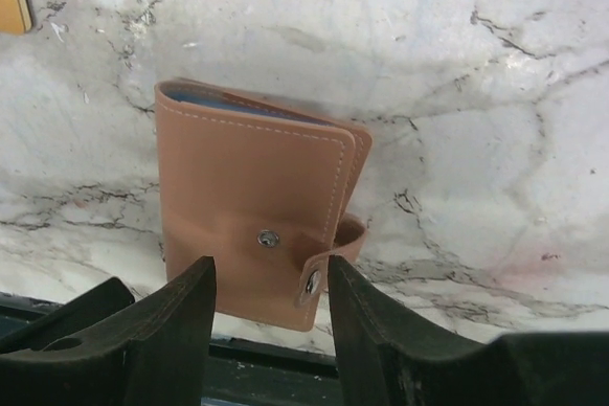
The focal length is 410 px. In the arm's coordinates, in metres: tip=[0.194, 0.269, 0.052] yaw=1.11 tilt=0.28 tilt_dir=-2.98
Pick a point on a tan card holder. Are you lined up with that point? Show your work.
Tan card holder: at (257, 175)
Going straight down, the gripper lands at: (278, 236)
Offset right in the picture ~ -0.008 m
Offset up in the picture ~ 0.026 m
Picture right, in the arm's axes = (cos(yaw), sin(yaw)) = (cos(1.11), sin(1.11)) = (0.445, 0.896)
Picture up, in the arm's axes = (-sin(yaw), cos(yaw)) = (-0.896, 0.445)
Move = offset right * picture right + offset up * picture up = -0.008 * (0.445, 0.896) + 0.026 * (-0.896, 0.445) = (-0.027, 0.004) m
Goal = tip + move = (0.194, 0.269) + (-0.027, 0.004) = (0.167, 0.273) m
Distance to move = sqrt((-0.027)**2 + 0.004**2) = 0.027 m
Lined up (within 0.02 m)? 0.027 >= 0.02, so no
